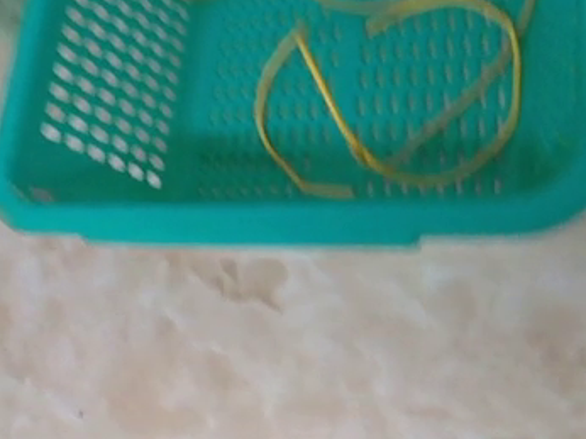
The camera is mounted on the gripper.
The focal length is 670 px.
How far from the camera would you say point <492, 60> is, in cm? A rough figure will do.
The depth is 34 centimetres.
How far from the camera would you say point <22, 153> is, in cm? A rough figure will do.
The depth is 31 centimetres.
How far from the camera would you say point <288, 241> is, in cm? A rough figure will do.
The depth is 24 centimetres.
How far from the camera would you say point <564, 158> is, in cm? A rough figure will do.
The depth is 22 centimetres.
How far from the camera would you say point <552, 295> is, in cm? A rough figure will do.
The depth is 30 centimetres.
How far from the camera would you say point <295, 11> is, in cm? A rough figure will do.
The depth is 39 centimetres.
